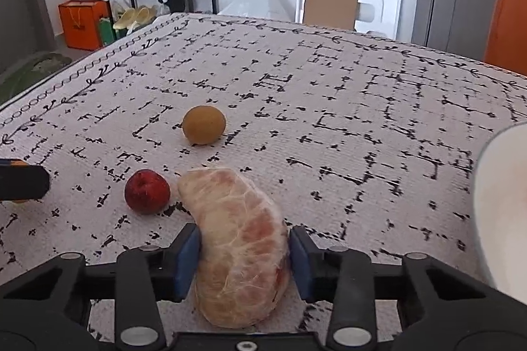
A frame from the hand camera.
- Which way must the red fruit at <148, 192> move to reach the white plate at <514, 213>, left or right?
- right
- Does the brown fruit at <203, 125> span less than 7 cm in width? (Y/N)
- Y
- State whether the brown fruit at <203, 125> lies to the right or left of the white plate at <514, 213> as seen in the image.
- left
